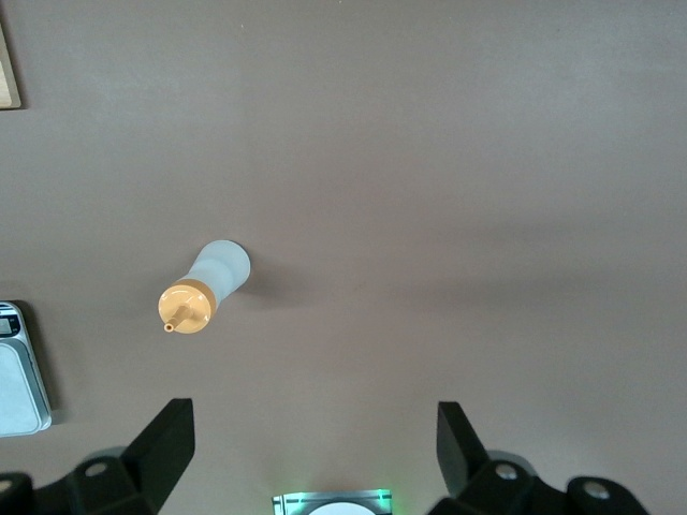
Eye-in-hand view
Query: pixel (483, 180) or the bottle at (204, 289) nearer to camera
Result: bottle at (204, 289)
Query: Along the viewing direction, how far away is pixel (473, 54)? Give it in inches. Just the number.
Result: 19.7
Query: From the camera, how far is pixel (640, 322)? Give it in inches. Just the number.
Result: 23.7
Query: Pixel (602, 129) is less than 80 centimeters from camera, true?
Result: yes
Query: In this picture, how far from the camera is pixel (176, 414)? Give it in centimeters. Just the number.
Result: 13.5
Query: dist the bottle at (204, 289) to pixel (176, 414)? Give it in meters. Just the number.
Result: 0.293
